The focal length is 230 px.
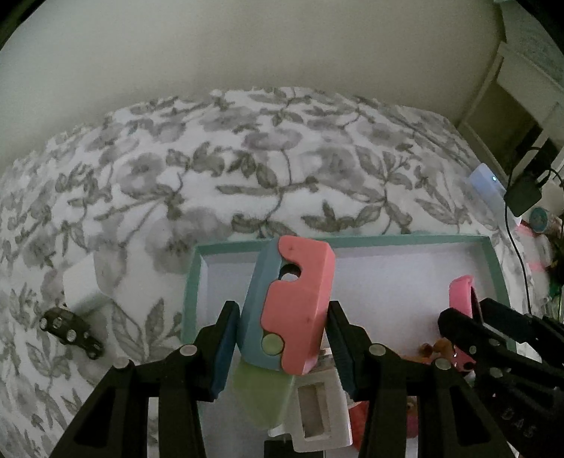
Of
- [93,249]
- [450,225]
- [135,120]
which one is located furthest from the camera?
[135,120]

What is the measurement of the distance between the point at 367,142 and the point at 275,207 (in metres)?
0.166

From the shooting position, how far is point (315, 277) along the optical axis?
10.6 cm

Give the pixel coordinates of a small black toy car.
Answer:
(71, 333)

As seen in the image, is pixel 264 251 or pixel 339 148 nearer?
pixel 264 251

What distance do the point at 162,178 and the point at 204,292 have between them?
0.439 ft

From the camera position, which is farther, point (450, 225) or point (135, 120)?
point (135, 120)

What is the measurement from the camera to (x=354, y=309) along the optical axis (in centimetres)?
16.1

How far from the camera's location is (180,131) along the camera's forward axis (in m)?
0.260

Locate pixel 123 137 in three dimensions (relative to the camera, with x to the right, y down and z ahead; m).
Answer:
(-0.227, -0.138, 0.257)

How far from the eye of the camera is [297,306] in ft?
0.330

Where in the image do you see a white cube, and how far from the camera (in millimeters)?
(82, 281), 126 millimeters

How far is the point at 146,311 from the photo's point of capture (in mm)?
149

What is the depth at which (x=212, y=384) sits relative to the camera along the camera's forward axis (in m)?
0.062

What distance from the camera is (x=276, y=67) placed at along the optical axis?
34.3 cm

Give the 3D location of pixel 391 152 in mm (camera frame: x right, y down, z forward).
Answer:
(142, -103, 267)

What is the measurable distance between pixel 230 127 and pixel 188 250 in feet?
0.554

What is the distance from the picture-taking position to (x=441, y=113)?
416 mm

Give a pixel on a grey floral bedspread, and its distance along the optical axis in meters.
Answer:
(243, 171), 0.223 meters

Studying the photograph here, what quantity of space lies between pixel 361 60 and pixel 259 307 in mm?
457

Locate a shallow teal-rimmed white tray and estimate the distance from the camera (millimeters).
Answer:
[412,241], 175 millimeters
